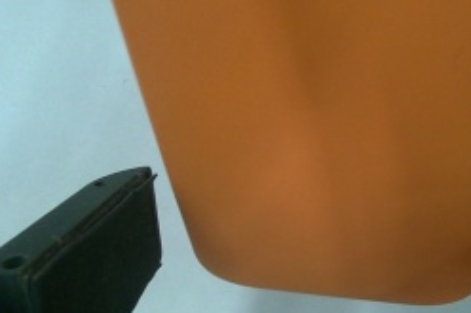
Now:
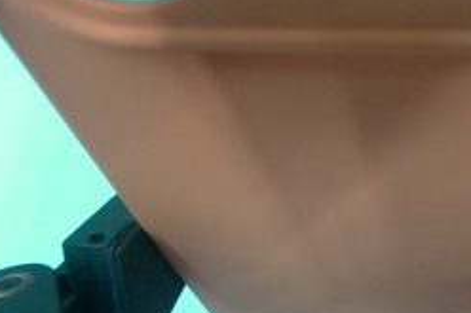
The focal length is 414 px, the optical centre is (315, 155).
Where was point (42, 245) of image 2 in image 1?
hidden
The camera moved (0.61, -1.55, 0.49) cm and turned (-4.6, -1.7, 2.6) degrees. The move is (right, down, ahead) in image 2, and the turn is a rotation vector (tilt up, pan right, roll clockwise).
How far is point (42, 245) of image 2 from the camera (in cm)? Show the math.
Same point in image 1: hidden, so can't triangulate
Estimated depth ≈ 17.0 cm
